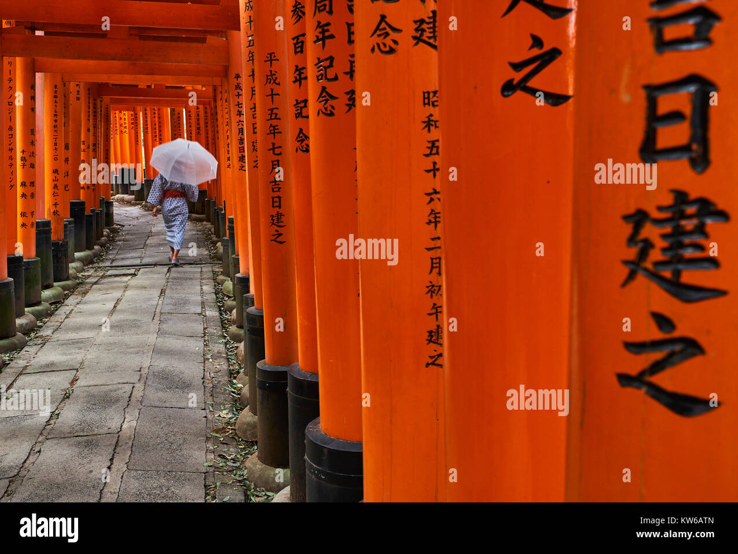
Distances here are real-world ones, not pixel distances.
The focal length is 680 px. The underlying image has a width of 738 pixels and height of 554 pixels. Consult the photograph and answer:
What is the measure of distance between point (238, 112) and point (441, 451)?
5.82 m

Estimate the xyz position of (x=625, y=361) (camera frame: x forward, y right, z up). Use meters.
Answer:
(1.09, 0.41, -0.13)

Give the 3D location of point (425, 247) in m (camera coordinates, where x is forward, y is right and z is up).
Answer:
(1.92, 0.16, 0.08)

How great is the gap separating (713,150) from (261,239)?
3076 mm

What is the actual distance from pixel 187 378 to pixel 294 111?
3.44 meters

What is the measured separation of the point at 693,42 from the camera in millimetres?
973

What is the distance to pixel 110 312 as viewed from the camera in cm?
826

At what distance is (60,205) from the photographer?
10.2 m

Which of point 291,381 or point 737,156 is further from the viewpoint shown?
point 291,381

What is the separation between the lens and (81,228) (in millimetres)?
12476

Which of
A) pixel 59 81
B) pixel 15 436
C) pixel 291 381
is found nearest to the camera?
pixel 291 381

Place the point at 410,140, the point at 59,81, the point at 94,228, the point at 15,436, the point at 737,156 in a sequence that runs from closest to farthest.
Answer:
the point at 737,156
the point at 410,140
the point at 15,436
the point at 59,81
the point at 94,228

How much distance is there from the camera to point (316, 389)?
316cm

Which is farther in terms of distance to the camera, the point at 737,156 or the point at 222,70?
the point at 222,70

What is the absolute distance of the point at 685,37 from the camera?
0.98 metres

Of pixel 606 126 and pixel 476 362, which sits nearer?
pixel 606 126

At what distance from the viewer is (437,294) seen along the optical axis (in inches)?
76.3

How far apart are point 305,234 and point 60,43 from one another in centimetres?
624

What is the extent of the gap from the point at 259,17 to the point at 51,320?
5.68 metres

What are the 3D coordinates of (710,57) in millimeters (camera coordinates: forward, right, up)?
(969, 484, 311)

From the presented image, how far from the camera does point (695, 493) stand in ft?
3.49

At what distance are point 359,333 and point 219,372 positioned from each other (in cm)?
399

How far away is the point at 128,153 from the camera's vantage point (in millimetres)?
27643
